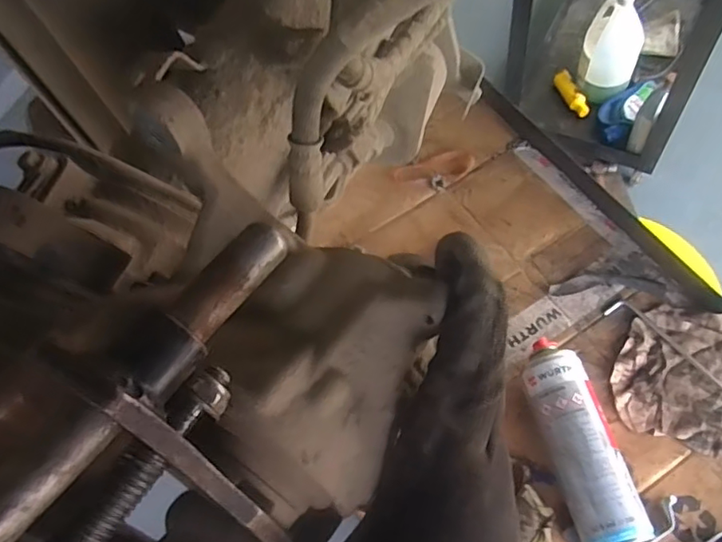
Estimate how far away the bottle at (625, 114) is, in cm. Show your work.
Edge pixels: (649, 79), (611, 146)
True size ~ 22.2 cm
Apparent size = sqrt((649 - 611)**2 + (146 - 79)**2) = 77 px
Focal length ~ 570 px
Depth = focal length * true size / apparent size = 570 * 22.2 / 77 = 164.3 cm
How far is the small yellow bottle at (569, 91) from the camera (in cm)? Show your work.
Edge pixels: (556, 72), (586, 117)
True size ~ 16.1 cm
Apparent size = sqrt((586 - 556)**2 + (117 - 72)**2) = 54 px
Depth = focal length * true size / apparent size = 570 * 16.1 / 54 = 169.9 cm
